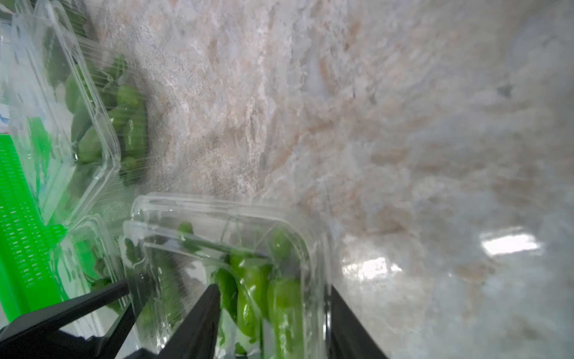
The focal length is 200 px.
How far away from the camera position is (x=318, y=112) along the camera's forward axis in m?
0.123

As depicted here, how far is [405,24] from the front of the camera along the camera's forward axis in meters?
0.098

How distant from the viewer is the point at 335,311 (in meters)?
0.076

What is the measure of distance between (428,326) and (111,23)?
359mm

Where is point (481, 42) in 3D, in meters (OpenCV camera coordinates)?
(0.080, -0.053, 0.089)

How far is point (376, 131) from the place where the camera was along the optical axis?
0.111m

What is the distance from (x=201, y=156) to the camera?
175 mm

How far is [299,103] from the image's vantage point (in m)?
0.127

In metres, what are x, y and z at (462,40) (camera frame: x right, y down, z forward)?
(0.074, -0.055, 0.091)

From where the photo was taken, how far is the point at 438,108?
98 millimetres

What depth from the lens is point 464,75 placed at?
0.092 meters

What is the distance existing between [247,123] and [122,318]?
0.542ft

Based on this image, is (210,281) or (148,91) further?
(148,91)

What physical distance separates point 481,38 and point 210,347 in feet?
0.530

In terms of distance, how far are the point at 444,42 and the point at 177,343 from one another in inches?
5.87

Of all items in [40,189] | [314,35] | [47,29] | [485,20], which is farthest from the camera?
[40,189]

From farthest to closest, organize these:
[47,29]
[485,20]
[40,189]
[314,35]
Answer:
1. [40,189]
2. [47,29]
3. [314,35]
4. [485,20]

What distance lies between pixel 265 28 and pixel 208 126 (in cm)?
8.0

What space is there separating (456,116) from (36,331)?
255 millimetres

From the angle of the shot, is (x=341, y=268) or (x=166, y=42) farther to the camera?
(x=166, y=42)

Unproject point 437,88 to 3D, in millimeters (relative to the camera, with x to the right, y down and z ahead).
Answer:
(69, -39, 97)

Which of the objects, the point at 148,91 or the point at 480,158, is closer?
the point at 480,158

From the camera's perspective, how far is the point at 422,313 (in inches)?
4.63
